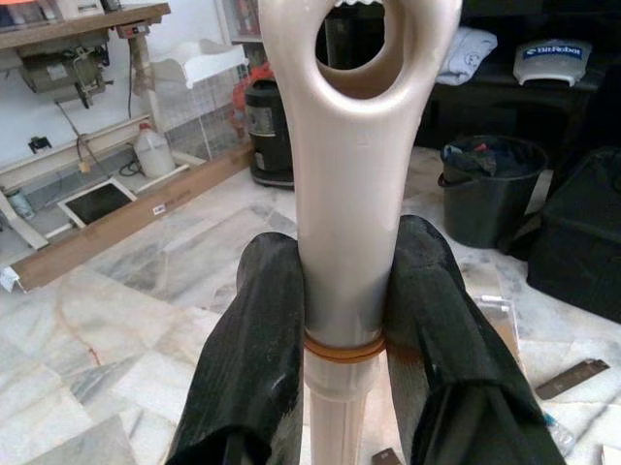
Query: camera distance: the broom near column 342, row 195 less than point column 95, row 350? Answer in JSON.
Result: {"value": true}
